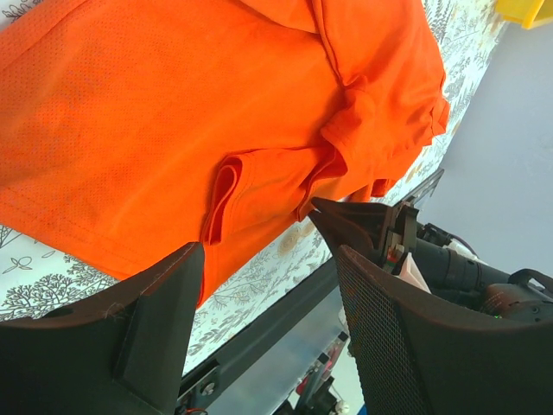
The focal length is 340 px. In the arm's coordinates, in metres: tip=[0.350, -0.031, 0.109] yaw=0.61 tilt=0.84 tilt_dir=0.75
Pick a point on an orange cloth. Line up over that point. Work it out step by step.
Orange cloth: pixel (166, 124)
Where the gripper would land: (150, 167)
Error right in the image ≈ 0.017 m
Error up in the image ≈ 0.020 m
Image right, in the arm's axes = (cos(yaw), sin(yaw)) = (cos(0.61), sin(0.61)) = (0.820, 0.573)
Image up, in the arm's axes = (-sin(yaw), cos(yaw)) = (-0.573, 0.820)
Move = error right × image right + error up × image up = 0.017 × (0.820, 0.573) + 0.020 × (-0.573, 0.820) = (0.002, 0.026) m
New position = tip + move = (0.350, -0.031) + (0.002, 0.026) = (0.352, -0.005) m
Distance to move = √(0.002² + 0.026²) = 0.026 m
Already lined up (within 0.02 m)? 0.026 ≥ 0.02, so no
